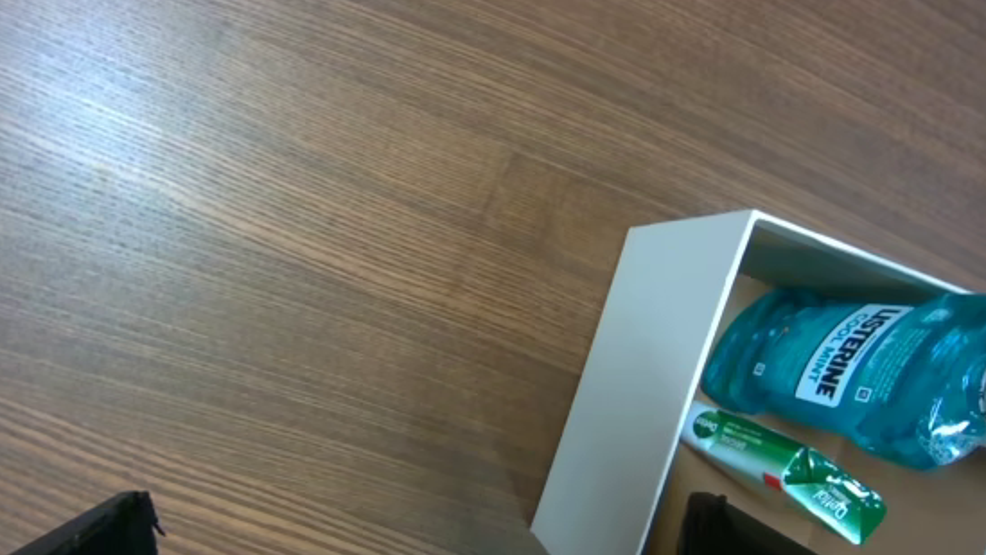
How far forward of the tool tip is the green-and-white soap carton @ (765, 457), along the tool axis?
About 141 mm along the axis.
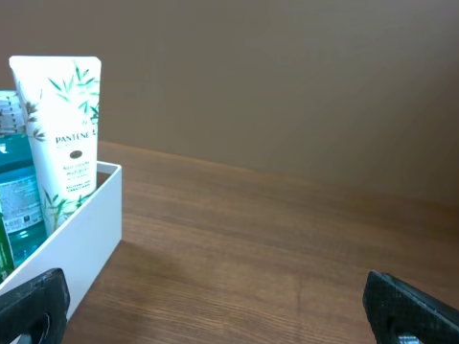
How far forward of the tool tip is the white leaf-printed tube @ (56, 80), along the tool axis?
About 197 mm along the axis.
